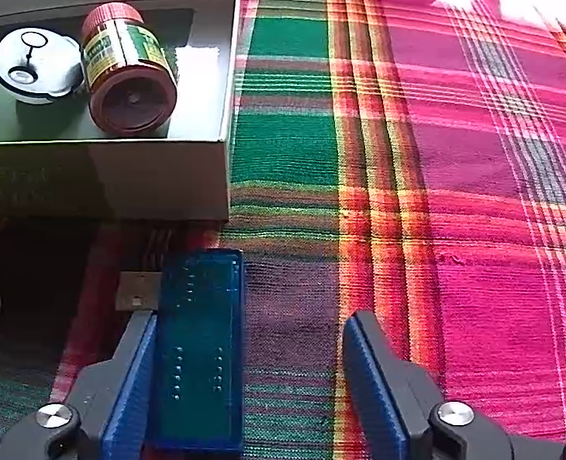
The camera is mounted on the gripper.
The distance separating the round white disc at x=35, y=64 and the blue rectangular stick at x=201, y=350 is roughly 13.7cm.
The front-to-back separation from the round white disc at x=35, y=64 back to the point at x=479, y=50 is 5.3cm.
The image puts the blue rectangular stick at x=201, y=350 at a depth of 11.7cm.
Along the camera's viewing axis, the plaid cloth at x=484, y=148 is 17.7cm out.
